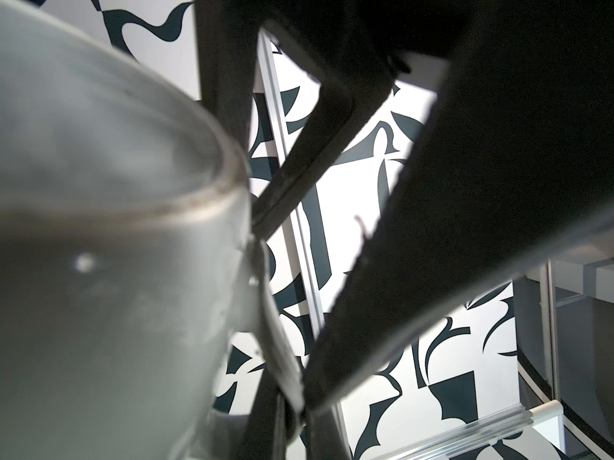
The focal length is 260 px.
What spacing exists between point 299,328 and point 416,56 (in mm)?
599

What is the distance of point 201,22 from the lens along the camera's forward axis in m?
0.05

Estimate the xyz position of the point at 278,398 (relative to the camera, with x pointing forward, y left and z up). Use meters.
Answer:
(0.070, 0.008, -0.043)

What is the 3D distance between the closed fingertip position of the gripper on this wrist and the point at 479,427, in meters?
0.87

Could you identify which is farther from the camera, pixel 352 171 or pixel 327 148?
pixel 352 171

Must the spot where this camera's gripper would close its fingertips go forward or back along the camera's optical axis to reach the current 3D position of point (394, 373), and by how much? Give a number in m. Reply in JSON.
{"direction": "forward", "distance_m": 0.556}

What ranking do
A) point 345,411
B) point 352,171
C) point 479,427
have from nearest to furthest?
point 352,171
point 345,411
point 479,427

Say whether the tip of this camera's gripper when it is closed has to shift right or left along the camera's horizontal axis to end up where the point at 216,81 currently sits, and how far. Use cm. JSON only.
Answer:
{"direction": "left", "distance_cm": 2.0}

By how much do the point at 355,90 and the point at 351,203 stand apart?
0.52 metres

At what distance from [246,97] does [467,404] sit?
0.90 meters

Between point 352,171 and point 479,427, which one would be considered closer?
point 352,171

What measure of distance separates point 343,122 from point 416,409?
2.637 ft

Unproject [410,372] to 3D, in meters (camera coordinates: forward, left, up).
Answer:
(0.656, -0.267, -0.343)

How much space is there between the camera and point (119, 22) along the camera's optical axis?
485mm

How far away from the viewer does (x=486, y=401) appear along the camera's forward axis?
697mm

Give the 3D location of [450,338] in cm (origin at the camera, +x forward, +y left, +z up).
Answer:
(66.2, -37.3, -26.5)

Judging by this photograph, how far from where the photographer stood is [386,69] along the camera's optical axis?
0.268ft

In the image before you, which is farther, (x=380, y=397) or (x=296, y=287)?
(x=380, y=397)

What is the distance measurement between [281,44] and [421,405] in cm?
82.9

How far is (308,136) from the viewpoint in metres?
0.09

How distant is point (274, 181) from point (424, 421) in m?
0.83

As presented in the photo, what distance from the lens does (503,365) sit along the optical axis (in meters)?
0.69

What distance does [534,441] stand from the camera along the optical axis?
654mm

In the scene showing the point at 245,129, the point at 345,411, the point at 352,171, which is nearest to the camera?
the point at 245,129

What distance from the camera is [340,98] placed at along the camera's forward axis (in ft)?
0.27

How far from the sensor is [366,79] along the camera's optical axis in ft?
0.26

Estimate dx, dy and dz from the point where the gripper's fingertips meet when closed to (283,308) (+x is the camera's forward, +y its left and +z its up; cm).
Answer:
(50.1, 5.4, -12.0)
